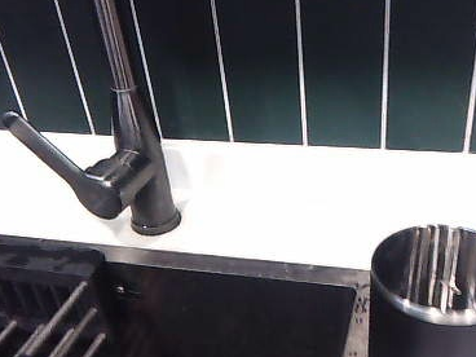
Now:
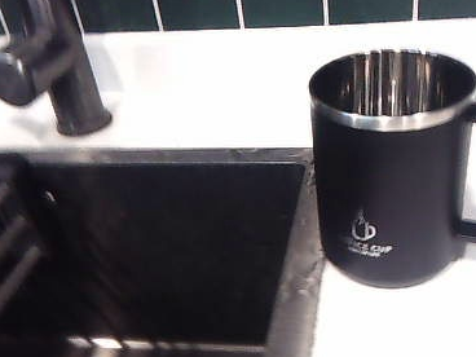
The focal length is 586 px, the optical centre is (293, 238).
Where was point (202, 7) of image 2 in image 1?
[271, 125]
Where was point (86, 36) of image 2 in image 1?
[164, 143]
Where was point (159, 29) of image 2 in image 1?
[230, 140]
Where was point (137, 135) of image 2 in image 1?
[204, 240]
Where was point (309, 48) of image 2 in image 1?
[366, 167]
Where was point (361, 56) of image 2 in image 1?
[418, 230]
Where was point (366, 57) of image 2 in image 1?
[422, 232]
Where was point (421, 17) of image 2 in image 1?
[471, 151]
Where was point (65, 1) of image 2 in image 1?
[151, 122]
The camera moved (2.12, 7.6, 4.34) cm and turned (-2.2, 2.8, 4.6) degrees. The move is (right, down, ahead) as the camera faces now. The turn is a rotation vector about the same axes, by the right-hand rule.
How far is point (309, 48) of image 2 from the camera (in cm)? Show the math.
Same point in image 1: (366, 167)
Lens distortion: small
Without the rotation = (366, 167) rotated by (2.2, -2.8, -4.6) degrees = (331, 140)
Disparity in y = 140 - 48 = 92 px
Pixels from centre = 140 - 238 = -98 px
Depth = (focal length · move down - pixels from centre · move ahead) / disparity = (586 · 7.6 - (-98) · 4.34) / 92 = (4453.6 - (-425.32)) / 92 = 4878.92 / 92 = 53.0 cm
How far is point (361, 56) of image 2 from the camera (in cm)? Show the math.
Same point in image 1: (418, 230)
Lens distortion: small
Without the rotation = (418, 230) rotated by (2.2, -2.8, -4.6) degrees = (387, 199)
Disparity in y = 199 - 56 = 143 px
Pixels from centre = 199 - 238 = -39 px
Depth = (focal length · move down - pixels from centre · move ahead) / disparity = (586 · 7.6 - (-39) · 4.34) / 143 = (4453.6 - (-169.26)) / 143 = 4622.86 / 143 = 32.3 cm
